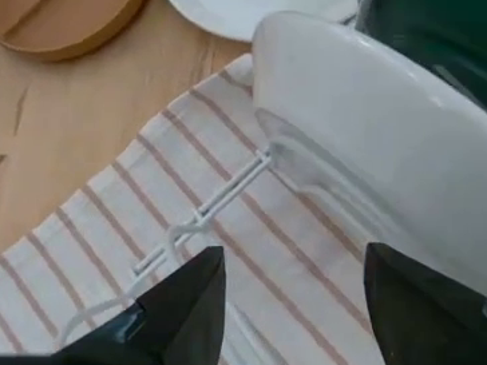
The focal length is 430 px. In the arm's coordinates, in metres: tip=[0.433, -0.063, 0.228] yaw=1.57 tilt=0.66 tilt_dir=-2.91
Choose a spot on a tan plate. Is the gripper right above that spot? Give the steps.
Tan plate: pixel (56, 3)
Where the gripper would land: (324, 306)
Gap right in the image ~ -0.244 m
Gap up in the image ~ 0.283 m
Image right, in the arm's axes = (cos(yaw), sin(yaw)) = (cos(1.57), sin(1.57)) = (0.001, 1.000)
Image up, in the arm's axes = (-sin(yaw), cos(yaw)) = (-1.000, 0.001)
Move = gap right * image right + gap up * image up = -0.244 * (0.001, 1.000) + 0.283 * (-1.000, 0.001) = (-0.283, -0.244) m
Goal = tip + move = (0.433, -0.063) + (-0.283, -0.244) = (0.150, -0.307) m
Distance to move = sqrt((-0.283)**2 + (-0.244)**2) = 0.374 m
Lined up (within 0.02 m)? 0.374 >= 0.02, so no
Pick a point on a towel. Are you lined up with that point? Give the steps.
Towel: pixel (295, 257)
Where the gripper would land: (324, 306)
Gap right in the image ~ -0.021 m
Gap up in the image ~ 0.036 m
Image right, in the arm's axes = (cos(yaw), sin(yaw)) = (cos(1.57), sin(1.57)) = (0.001, 1.000)
Image up, in the arm's axes = (-sin(yaw), cos(yaw)) = (-1.000, 0.001)
Move = gap right * image right + gap up * image up = -0.021 * (0.001, 1.000) + 0.036 * (-1.000, 0.001) = (-0.036, -0.021) m
Goal = tip + move = (0.433, -0.063) + (-0.036, -0.021) = (0.397, -0.084) m
Distance to move = sqrt((-0.036)**2 + (-0.021)**2) = 0.042 m
Lined up (within 0.02 m)? 0.042 >= 0.02, so no
